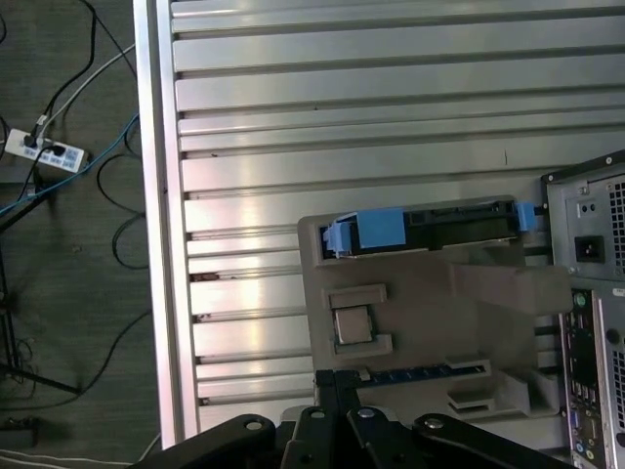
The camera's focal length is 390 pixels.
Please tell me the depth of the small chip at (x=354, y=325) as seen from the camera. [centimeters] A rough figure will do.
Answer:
36 cm
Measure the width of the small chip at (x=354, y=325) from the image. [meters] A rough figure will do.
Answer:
0.03 m
